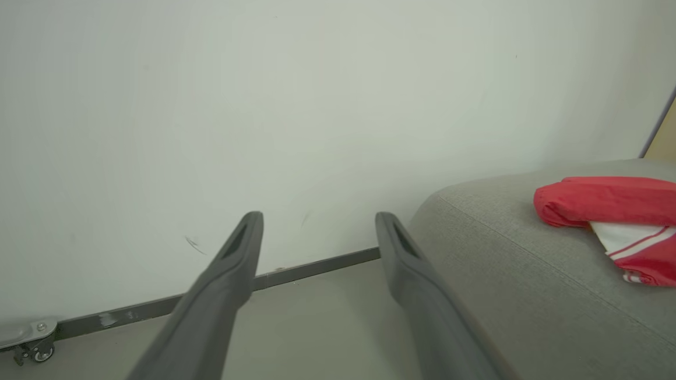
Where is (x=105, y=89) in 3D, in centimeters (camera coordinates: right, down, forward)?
(-38.2, -16.7, 44.0)

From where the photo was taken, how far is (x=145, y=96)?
0.470 metres

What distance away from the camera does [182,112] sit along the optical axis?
0.505m

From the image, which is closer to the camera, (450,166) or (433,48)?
(433,48)

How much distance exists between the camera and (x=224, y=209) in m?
0.612

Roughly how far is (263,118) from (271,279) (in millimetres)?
423

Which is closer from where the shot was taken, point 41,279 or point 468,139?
point 41,279

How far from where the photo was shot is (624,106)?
1180mm

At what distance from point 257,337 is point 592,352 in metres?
0.579

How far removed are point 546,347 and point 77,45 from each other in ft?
2.662

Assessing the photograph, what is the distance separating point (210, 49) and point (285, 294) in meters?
0.586

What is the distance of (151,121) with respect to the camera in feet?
1.601

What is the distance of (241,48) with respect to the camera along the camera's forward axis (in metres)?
0.509

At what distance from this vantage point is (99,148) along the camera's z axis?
1.527 ft

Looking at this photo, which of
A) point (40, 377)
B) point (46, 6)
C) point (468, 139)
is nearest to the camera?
point (46, 6)

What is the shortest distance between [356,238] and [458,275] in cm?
36.6

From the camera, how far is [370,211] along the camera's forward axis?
81.1 centimetres

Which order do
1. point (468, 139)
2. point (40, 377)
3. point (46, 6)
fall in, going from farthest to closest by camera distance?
point (468, 139) → point (40, 377) → point (46, 6)

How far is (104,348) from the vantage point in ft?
1.762

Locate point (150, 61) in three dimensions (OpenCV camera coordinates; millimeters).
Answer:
(-313, -215, 455)

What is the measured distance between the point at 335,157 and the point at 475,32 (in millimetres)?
461

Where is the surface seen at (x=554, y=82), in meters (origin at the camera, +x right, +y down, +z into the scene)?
(0.688, -0.341, 0.914)
